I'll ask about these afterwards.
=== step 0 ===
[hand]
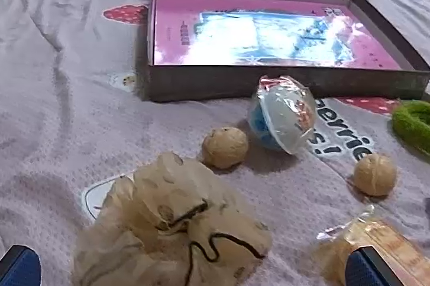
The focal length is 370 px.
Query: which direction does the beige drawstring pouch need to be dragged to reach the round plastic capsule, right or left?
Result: right
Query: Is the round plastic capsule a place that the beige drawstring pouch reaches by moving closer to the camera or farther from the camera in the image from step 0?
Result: farther
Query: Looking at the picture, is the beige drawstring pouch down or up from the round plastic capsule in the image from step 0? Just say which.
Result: down
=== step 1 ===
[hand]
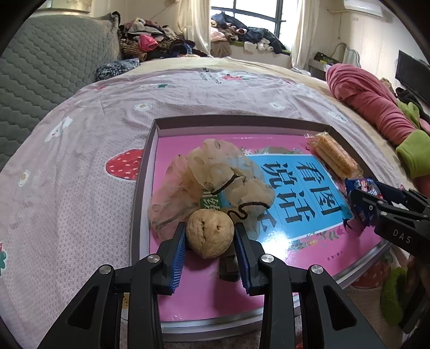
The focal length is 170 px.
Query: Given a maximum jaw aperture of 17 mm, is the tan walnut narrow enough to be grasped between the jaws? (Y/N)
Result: N
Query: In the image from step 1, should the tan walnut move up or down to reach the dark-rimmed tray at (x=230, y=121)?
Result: up
